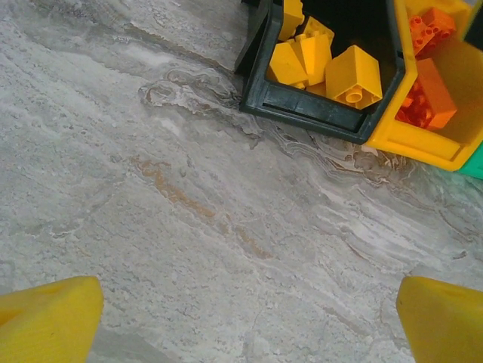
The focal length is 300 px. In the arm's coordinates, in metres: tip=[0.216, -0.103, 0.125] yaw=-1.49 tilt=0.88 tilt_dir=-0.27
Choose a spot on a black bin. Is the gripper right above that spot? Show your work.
Black bin: at (302, 110)
Going straight down, the gripper lands at: (181, 294)
Error right in the picture ≈ 0.078 m
Error up in the picture ≈ 0.137 m
Picture right, in the arm's axes = (cos(yaw), sin(yaw)) = (cos(-1.49), sin(-1.49)) = (0.081, -0.997)
Picture up, in the arm's axes = (-sin(yaw), cos(yaw)) = (0.997, 0.081)
Move = error right · picture right + error up · picture up = 0.078 · (0.081, -0.997) + 0.137 · (0.997, 0.081) = (0.143, -0.067) m
Goal = tip + move = (0.216, -0.103) + (0.143, -0.067) = (0.359, -0.170) m
Distance to move = √(0.143² + (-0.067)²) = 0.158 m
Lined up (within 0.02 m)? 0.158 ≥ 0.02, so no
